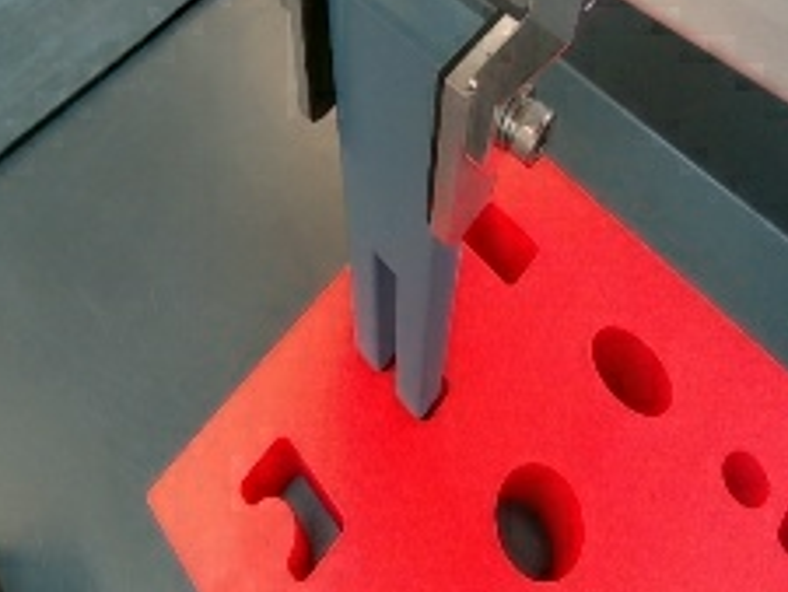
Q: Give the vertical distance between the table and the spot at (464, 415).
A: 5.0 cm.
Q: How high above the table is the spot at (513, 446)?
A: 5.0 cm.
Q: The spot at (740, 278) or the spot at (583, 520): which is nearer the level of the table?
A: The spot at (740, 278).
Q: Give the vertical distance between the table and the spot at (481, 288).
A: 4.9 cm.
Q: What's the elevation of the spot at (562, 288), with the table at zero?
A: 5.0 cm.
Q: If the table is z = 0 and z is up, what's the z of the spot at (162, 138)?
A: 0.0 cm.
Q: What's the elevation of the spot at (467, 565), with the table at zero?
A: 5.0 cm.
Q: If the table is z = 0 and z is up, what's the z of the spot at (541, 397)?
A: 5.0 cm.
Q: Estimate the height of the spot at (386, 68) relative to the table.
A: 19.2 cm.
